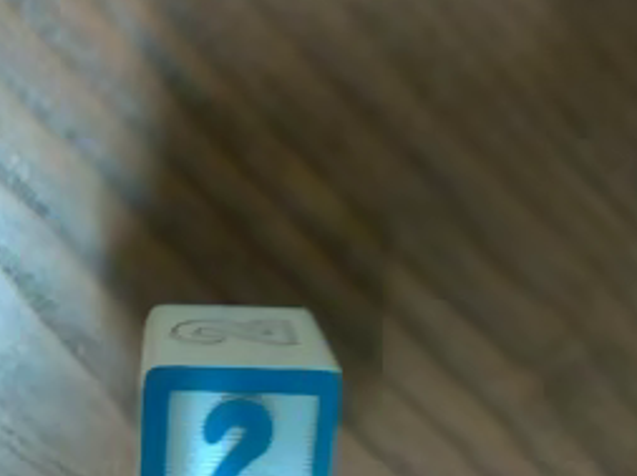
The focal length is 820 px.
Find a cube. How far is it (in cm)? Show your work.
Pixel: (240, 368)
Edge pixels: (141, 421), (335, 426)
Apparent size = √((335 - 141)² + (426 - 421)²) = 194 px
True size ≈ 3.0 cm
Depth = focal length × true size / apparent size = 820 × 3.0 / 194 = 12.7 cm
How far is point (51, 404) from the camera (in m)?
0.154
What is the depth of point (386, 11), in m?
0.140
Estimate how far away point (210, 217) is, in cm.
14.7
